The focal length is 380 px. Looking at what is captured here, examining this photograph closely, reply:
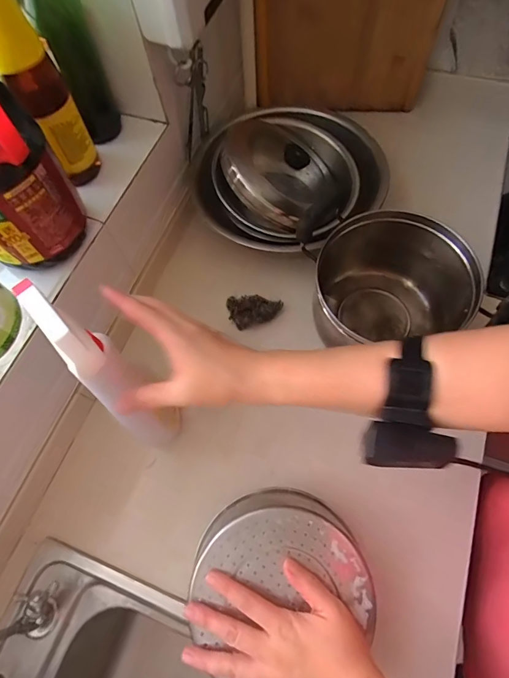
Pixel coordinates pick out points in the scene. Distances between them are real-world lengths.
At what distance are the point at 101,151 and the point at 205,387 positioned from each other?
414 millimetres

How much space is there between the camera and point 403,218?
533 millimetres

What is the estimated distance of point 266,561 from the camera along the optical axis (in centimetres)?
38.7

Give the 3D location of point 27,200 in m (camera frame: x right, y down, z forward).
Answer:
(-0.221, -0.135, 0.375)

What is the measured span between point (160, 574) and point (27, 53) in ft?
1.972

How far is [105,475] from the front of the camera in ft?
1.776

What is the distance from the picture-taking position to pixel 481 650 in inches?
16.86

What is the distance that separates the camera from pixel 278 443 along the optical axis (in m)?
0.545

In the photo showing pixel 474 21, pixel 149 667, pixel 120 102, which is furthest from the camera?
pixel 474 21

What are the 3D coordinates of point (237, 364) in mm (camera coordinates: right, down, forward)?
(-15, 22, 329)

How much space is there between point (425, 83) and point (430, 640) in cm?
97.3

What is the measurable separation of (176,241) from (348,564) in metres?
0.482

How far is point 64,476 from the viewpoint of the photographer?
1.769 feet

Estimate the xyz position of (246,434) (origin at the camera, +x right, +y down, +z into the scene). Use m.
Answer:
(-0.011, 0.138, 0.551)

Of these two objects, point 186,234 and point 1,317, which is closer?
point 1,317

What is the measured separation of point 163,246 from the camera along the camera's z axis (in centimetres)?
60.3

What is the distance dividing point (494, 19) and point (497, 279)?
0.507 metres

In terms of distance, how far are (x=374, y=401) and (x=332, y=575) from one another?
0.641 ft

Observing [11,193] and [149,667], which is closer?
[11,193]

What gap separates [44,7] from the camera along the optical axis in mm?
419

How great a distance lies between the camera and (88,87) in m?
0.498

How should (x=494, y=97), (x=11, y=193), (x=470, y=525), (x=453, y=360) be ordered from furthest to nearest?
(x=494, y=97), (x=470, y=525), (x=11, y=193), (x=453, y=360)

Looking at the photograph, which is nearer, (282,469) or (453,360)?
(453,360)
